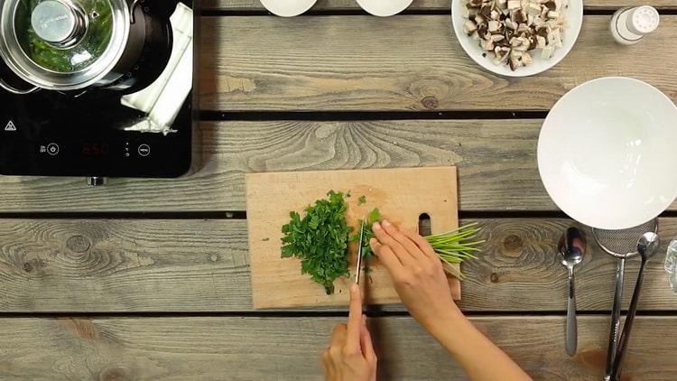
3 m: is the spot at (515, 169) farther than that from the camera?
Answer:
no
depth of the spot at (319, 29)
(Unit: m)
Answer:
1.27 m
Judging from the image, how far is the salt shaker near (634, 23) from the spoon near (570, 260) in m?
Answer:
0.34 m
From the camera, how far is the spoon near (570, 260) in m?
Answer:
1.27 m
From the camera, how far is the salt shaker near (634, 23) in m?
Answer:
1.22 m
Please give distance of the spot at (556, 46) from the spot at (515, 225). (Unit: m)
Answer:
0.26 m
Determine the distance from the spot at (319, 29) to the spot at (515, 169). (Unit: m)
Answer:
0.34 m
